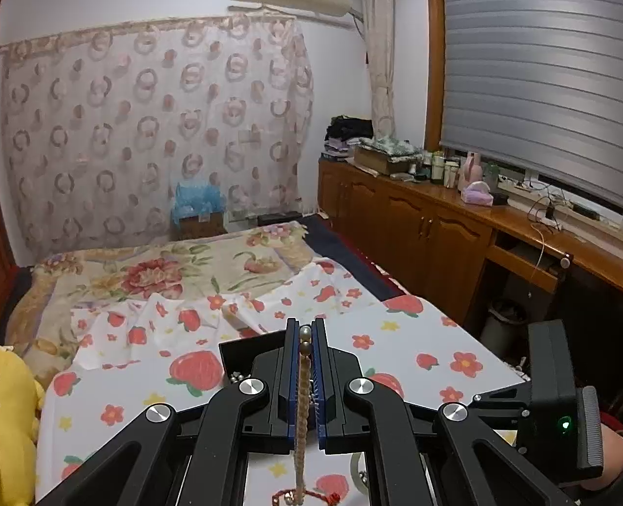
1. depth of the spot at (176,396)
13.1 in
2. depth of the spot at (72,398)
11.2 in
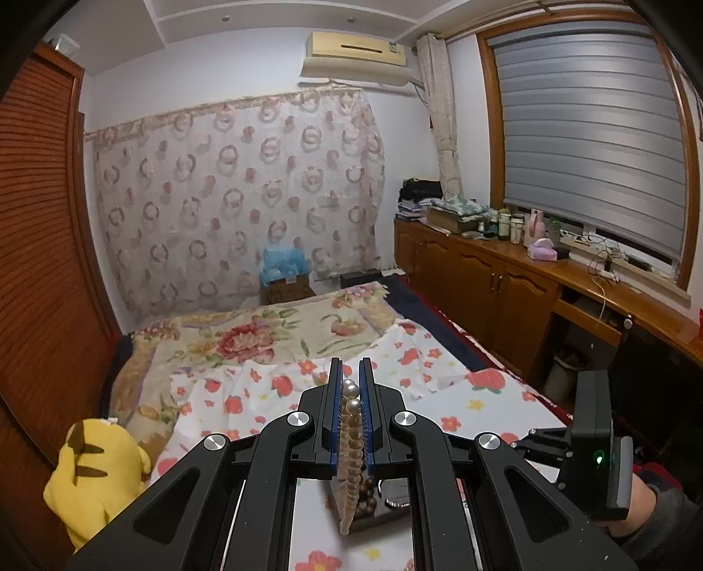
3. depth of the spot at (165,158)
54.6 in
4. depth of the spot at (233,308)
79.9 in
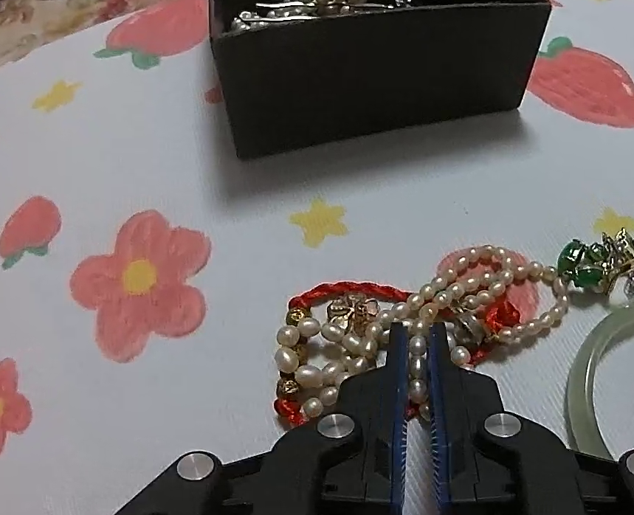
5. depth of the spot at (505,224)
5.9 in
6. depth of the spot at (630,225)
5.7 in
